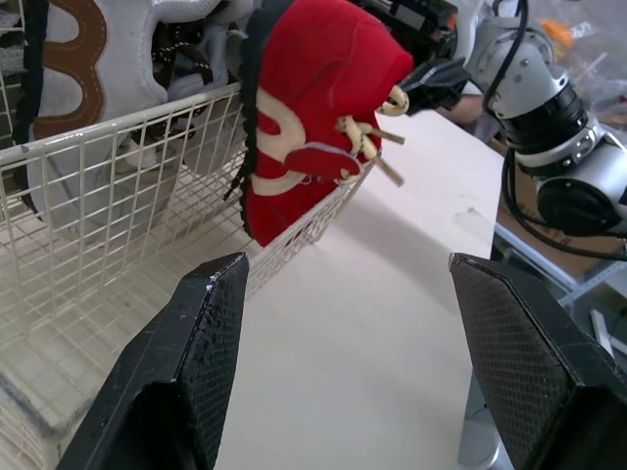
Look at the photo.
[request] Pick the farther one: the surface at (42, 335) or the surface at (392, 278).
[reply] surface at (392, 278)
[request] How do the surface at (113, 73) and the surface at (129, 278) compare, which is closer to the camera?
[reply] surface at (113, 73)
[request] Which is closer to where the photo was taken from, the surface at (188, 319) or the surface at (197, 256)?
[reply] surface at (188, 319)
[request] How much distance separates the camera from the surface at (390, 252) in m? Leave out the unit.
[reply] 0.385
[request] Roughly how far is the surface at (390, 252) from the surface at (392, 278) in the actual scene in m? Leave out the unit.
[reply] 0.034
